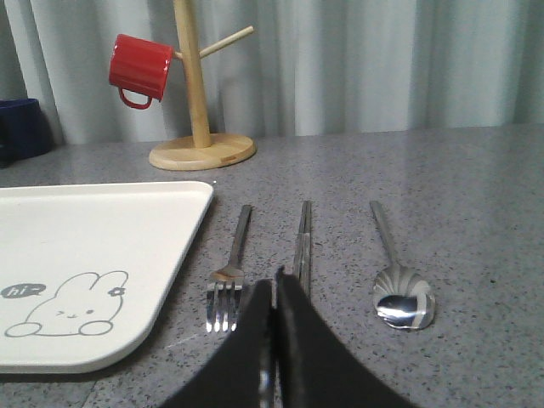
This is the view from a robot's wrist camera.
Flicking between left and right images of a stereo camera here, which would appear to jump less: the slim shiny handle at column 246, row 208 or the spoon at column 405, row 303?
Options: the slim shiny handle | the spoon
the slim shiny handle
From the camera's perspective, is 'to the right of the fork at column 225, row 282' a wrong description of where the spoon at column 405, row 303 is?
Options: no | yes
no
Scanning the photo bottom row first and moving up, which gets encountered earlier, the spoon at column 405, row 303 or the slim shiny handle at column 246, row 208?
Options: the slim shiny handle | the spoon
the spoon
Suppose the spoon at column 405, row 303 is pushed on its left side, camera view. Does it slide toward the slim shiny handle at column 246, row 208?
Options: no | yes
no
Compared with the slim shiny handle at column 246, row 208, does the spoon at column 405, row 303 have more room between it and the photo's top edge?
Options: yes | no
yes
